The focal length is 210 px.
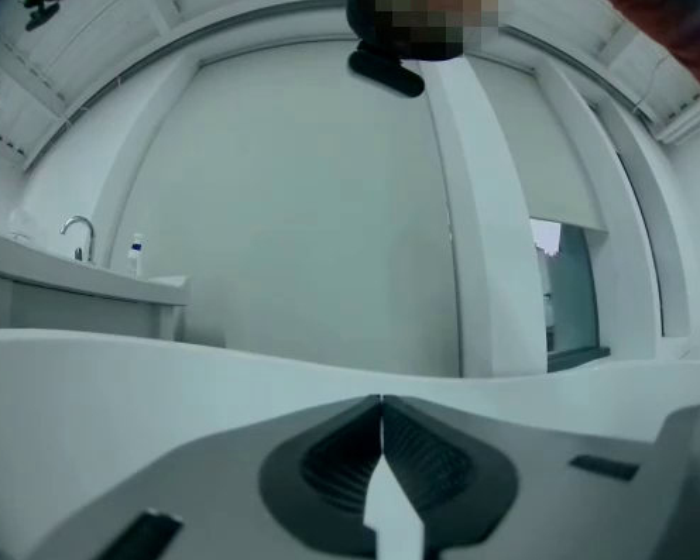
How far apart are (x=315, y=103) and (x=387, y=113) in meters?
0.327

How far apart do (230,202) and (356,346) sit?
0.689 meters

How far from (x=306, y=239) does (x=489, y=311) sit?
0.597 metres

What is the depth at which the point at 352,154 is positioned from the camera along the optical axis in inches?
30.17

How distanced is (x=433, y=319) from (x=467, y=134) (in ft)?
2.165

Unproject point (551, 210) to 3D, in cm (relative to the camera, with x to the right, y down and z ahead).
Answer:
(92.7, -34.8, 71.4)

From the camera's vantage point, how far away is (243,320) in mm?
670

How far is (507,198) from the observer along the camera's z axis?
0.537 m

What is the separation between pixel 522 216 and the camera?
0.523m

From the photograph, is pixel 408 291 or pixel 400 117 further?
pixel 400 117

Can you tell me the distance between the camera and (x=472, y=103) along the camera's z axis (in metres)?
0.629

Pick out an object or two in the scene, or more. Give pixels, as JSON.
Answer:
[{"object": "sink counter", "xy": [67, 284]}]

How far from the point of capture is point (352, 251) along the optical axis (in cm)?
69.8

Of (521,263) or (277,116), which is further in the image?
(277,116)

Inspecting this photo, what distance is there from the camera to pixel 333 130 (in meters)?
0.792

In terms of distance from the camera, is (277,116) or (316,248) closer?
(316,248)

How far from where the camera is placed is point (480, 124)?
603 mm

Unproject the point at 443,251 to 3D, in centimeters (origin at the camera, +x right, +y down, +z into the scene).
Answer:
(32.2, -10.1, 68.7)
